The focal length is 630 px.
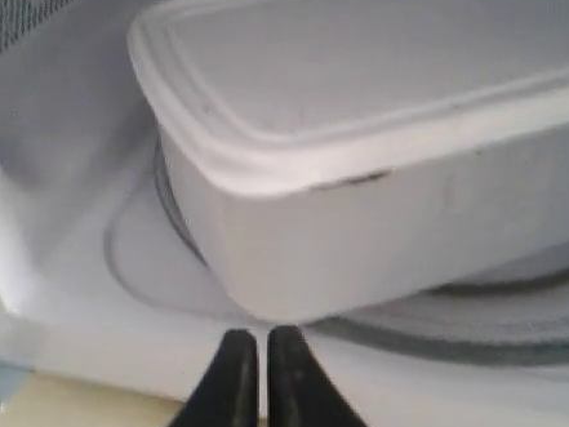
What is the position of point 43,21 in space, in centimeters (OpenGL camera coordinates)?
(-10.6, 8.5, -27.8)

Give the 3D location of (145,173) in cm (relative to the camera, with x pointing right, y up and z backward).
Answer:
(-6.2, 1.8, -28.0)

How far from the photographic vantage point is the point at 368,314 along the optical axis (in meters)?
0.213

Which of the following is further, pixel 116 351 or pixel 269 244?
pixel 116 351

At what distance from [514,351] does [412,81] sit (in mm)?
88

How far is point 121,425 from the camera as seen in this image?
0.808 ft

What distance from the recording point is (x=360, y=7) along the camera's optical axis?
250 mm

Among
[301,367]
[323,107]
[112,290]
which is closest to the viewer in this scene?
[301,367]

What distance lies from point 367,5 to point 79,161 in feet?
0.449

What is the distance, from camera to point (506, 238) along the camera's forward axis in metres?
0.215

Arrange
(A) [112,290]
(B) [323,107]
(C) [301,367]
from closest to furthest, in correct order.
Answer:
(C) [301,367]
(B) [323,107]
(A) [112,290]

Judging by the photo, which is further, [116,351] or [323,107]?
[116,351]

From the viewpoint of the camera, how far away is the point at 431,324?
8.20 inches

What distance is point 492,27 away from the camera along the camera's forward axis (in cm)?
22.7

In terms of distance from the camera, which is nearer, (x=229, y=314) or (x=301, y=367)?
(x=301, y=367)

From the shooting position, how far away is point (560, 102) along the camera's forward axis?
188 millimetres

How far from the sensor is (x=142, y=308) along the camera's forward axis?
0.227m

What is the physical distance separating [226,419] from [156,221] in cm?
18.1

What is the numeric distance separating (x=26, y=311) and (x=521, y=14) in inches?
8.18

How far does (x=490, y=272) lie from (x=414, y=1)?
0.109m

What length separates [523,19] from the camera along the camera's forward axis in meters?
0.230

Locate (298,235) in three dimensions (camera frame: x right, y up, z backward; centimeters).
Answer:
(0.4, -0.6, -18.8)

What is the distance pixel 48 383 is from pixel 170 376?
0.199 feet
